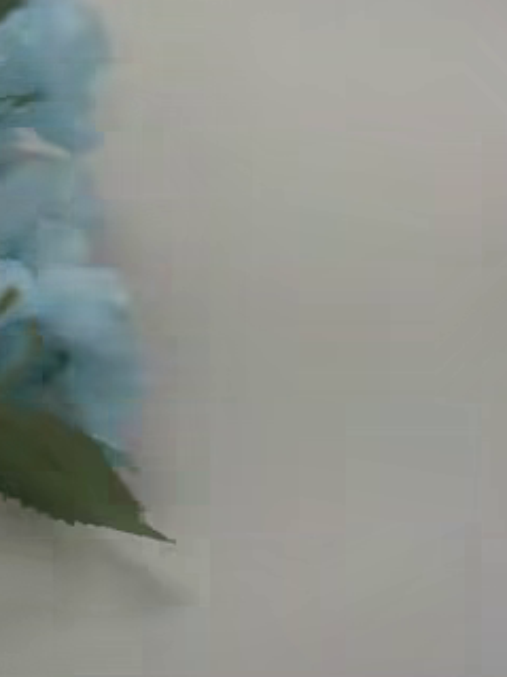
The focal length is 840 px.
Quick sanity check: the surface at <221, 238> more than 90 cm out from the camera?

Nope

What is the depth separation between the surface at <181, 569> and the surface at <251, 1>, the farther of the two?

11.5 cm behind.

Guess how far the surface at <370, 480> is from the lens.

Approximately 38.7 cm.

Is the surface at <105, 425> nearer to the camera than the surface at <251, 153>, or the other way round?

It's the surface at <105, 425>.

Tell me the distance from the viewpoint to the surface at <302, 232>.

Approximately 41.9 cm.

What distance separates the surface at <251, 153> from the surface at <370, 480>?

It comes to 17.1 cm.

